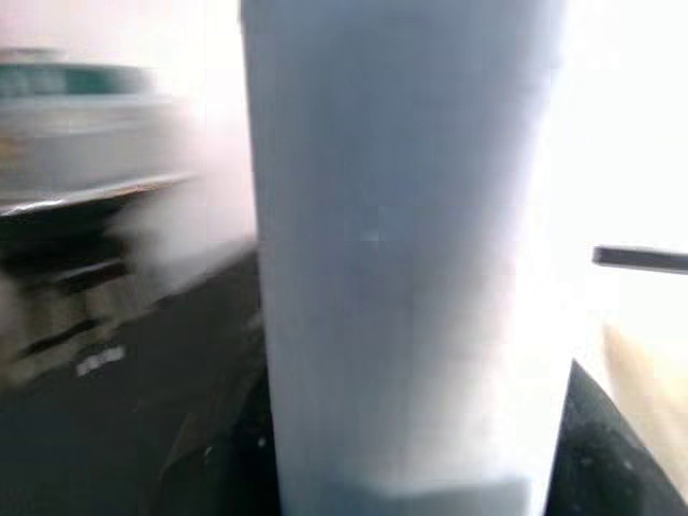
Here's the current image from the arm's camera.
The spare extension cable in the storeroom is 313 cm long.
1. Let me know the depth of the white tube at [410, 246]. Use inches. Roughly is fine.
2 inches
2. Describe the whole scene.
A large, smooth, pale grey object fills the middle of the view from top to bottom. Behind it on the left are blurry items by a pale wall above a dark floor, and the right side is very bright with a short dark bar. Black shapes show at the bottom on both sides of the central object.
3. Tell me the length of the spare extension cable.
The spare extension cable is 313 cm long.
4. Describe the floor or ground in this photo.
The ground on the left is a dark, blurry surface next to a pale wall.
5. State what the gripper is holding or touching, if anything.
Possibly the smooth pale grey object; contact is unclear
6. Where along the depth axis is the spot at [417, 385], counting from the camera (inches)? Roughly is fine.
2 inches
